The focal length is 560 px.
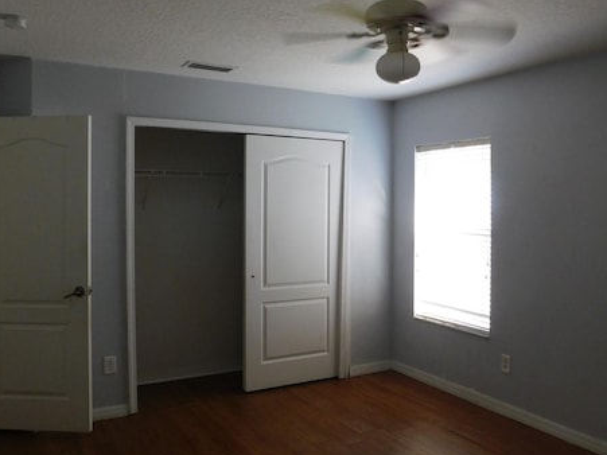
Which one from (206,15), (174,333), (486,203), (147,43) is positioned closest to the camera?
(206,15)

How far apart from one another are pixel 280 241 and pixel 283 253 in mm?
104

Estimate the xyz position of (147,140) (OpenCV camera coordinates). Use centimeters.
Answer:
(-131, -74, 480)

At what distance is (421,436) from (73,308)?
2.39 m

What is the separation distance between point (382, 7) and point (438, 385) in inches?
130

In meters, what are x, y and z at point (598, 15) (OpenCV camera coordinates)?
(1.45, -1.05, 2.68)

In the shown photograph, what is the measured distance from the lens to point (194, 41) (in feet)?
10.7

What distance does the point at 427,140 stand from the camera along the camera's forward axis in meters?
4.68

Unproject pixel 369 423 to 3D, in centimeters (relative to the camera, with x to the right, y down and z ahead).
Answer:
(46, 135, 389)

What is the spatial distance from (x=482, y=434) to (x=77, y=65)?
12.0 ft

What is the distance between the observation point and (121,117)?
403cm

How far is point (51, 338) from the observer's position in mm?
3684

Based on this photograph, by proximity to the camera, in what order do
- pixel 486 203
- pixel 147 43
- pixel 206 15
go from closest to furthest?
1. pixel 206 15
2. pixel 147 43
3. pixel 486 203

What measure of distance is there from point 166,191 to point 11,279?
1520 mm

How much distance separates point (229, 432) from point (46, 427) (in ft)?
3.79

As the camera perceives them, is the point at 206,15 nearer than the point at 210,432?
Yes

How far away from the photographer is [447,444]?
353 centimetres

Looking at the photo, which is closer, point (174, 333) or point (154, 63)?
point (154, 63)

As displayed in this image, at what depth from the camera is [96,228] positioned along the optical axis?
3958 millimetres

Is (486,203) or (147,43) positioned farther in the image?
(486,203)

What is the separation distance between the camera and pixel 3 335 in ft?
12.2

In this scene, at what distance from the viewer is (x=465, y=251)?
4.36 meters

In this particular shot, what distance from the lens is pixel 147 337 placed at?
4.87 meters
